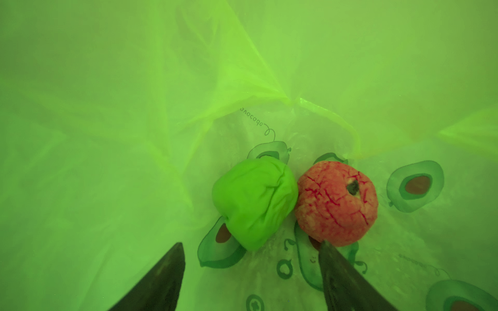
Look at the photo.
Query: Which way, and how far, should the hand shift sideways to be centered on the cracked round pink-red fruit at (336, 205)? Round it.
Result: Approximately 3 inches right.
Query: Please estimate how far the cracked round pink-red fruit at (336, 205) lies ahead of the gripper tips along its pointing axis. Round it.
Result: Estimated 2 inches.
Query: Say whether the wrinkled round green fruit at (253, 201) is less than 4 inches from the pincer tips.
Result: Yes.
